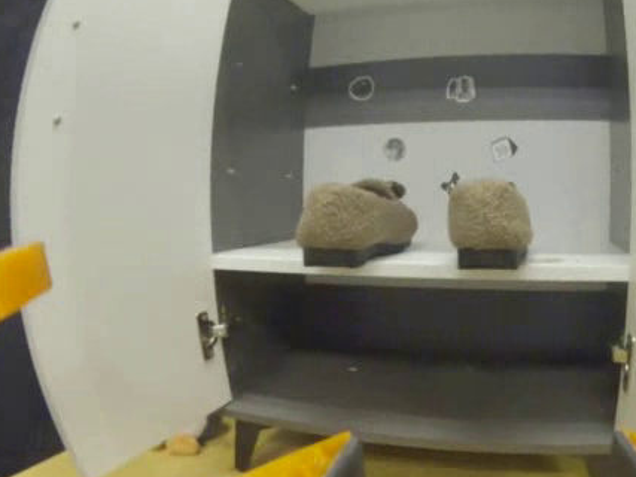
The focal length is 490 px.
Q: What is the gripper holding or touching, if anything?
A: The gripper doesn't appear to be holding or touching anything.
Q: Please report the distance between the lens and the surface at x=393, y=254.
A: 50.9 centimetres
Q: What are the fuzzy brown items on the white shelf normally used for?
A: They are shoes, worn on the feet to keep them warm and protected.
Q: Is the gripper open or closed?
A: Open.
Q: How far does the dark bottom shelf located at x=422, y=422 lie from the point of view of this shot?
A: 45.4 centimetres
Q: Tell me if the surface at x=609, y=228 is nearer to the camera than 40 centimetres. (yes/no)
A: No
